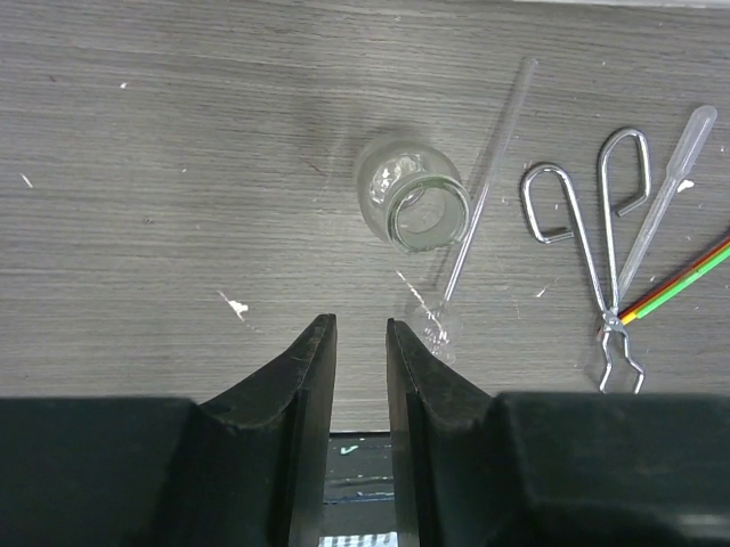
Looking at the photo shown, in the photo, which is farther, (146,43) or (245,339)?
(245,339)

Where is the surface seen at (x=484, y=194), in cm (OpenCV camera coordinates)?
(6.8, -4.6, 25.5)

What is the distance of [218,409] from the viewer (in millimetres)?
72

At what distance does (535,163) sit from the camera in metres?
0.251

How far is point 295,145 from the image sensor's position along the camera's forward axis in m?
0.229

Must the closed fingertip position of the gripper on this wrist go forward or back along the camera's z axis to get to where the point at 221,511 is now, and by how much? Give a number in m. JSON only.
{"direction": "back", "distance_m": 0.103}

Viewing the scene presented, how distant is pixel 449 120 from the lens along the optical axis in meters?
0.234

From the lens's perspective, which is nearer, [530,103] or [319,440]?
[319,440]

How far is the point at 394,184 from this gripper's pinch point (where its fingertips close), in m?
0.061

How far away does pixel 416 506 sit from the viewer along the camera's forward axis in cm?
6.8

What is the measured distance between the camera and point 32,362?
0.262 meters

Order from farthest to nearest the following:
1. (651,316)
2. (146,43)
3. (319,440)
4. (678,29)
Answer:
(651,316)
(678,29)
(146,43)
(319,440)

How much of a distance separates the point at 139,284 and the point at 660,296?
327 millimetres

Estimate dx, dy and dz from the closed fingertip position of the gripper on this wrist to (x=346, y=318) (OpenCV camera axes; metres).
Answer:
(-0.009, 0.010, 0.128)

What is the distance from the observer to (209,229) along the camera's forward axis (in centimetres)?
24.2

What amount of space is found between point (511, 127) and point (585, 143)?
0.046 m

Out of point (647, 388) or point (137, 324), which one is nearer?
point (137, 324)

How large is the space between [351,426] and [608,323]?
7.45 inches

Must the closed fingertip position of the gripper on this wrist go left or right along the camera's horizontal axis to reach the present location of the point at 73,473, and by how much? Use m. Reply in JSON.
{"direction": "left", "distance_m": 0.019}

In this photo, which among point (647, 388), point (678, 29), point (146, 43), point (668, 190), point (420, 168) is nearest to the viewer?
point (420, 168)

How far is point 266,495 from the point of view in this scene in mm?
59

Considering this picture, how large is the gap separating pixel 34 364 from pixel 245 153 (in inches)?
7.10

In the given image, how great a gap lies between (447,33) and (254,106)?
0.101 metres

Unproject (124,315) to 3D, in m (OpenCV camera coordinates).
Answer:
(-0.139, 0.023, 0.257)

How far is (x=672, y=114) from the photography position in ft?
0.819

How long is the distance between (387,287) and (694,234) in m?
0.203

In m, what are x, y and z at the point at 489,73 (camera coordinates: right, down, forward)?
(0.064, -0.103, 0.227)
